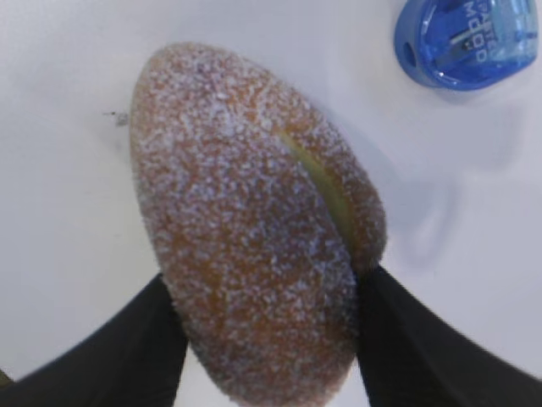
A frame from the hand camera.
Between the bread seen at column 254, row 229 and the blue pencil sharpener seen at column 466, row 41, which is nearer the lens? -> The bread.
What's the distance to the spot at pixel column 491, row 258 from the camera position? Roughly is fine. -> 7 inches.
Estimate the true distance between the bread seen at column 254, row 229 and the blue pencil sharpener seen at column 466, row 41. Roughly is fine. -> 4 inches.
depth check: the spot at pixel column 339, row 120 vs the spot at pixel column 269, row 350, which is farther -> The spot at pixel column 339, row 120.
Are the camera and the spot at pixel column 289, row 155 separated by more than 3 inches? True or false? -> True.
